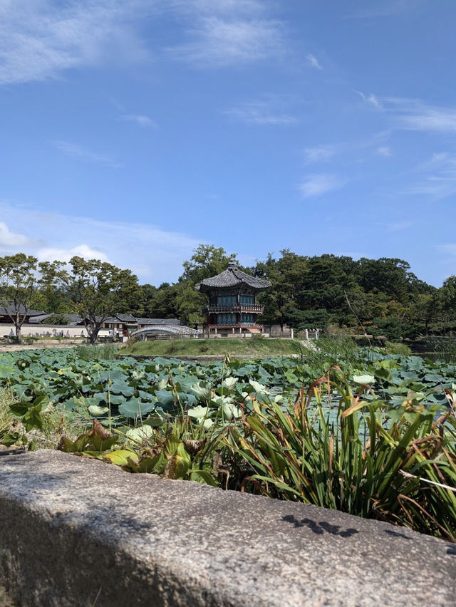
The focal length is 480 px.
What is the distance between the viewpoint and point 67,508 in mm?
1353

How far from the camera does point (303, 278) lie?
44.5 m

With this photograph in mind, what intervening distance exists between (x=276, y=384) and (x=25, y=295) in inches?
1363

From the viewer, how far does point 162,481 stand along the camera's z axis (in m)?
1.66

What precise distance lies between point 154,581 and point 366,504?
0.75 metres

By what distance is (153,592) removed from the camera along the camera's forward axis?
105 cm

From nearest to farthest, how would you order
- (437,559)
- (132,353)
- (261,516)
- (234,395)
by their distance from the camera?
(437,559) < (261,516) < (234,395) < (132,353)

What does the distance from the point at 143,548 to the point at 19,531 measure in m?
0.60

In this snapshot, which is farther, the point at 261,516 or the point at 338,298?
the point at 338,298

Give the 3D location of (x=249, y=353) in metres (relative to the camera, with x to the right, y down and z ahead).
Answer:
(0.99, 2.37, 22.44)

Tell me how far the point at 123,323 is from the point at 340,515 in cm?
5756

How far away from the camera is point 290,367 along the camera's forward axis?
6.16m

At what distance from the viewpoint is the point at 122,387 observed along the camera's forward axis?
12.6 ft

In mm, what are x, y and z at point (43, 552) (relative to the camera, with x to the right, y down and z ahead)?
(-527, 712, 1361)

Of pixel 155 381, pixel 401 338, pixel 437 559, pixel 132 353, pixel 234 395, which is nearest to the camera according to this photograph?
pixel 437 559

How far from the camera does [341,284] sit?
45.3 meters

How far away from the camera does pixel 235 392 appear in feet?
10.8

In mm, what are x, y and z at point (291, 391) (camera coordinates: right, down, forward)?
(644, 899, 4863)

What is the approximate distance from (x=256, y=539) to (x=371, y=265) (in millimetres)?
59775

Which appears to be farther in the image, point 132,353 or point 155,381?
point 132,353

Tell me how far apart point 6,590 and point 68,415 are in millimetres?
1846

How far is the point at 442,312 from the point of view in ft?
118

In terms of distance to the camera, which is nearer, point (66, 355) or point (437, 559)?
point (437, 559)
